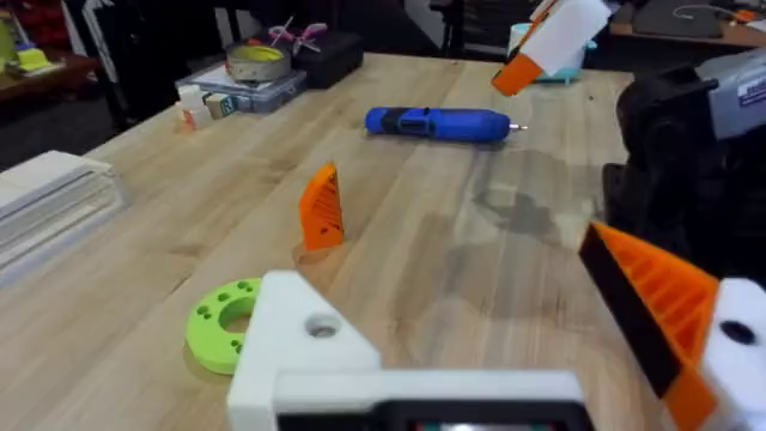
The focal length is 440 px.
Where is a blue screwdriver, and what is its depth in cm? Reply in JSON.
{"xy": [450, 125], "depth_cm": 60.0}
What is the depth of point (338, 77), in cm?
82.9
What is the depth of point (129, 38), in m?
2.26
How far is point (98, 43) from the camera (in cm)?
235.8
